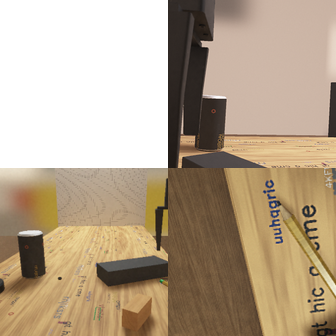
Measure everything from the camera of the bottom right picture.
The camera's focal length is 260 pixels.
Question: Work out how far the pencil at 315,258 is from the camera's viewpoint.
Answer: About 7.4 in.

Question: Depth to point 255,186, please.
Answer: About 7.2 in.

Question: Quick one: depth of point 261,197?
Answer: About 7.3 in.

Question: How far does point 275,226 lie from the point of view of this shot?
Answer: About 7.6 in.

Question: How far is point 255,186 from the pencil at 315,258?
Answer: About 2.6 in.

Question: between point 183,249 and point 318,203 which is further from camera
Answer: Point 183,249.

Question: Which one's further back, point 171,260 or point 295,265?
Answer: Point 171,260.

